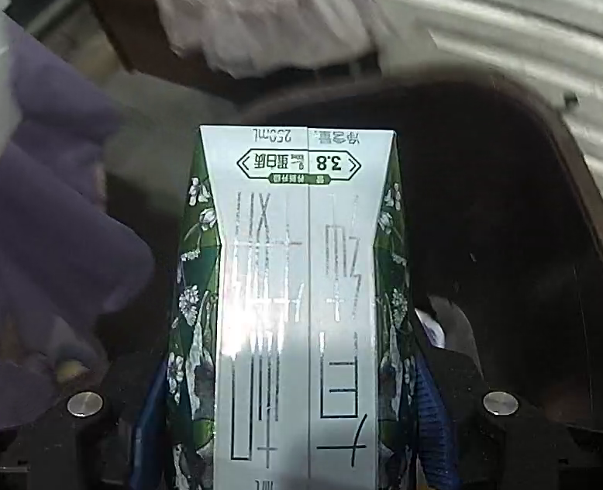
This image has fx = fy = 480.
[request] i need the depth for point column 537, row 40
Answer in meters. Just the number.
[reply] 0.434
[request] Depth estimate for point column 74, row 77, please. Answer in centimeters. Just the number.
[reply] 44.4
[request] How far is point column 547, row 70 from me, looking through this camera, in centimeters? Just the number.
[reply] 45.9
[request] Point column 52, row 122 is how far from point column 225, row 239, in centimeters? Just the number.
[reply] 43.9
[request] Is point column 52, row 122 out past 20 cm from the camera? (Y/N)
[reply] Y
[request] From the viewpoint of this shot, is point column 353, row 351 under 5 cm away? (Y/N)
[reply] N
